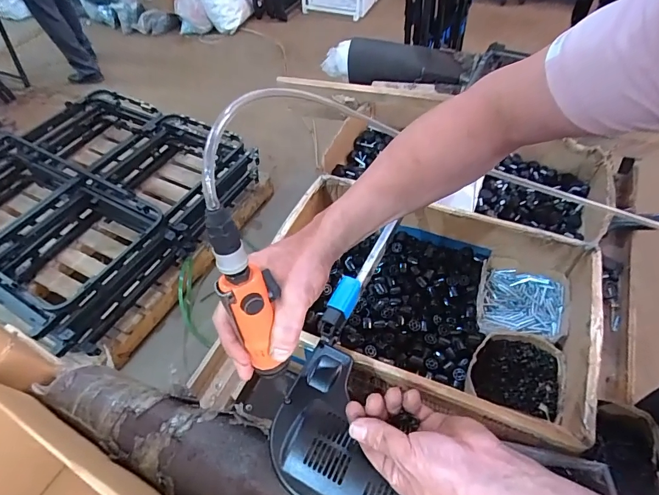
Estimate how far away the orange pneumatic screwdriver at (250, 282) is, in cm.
35.5
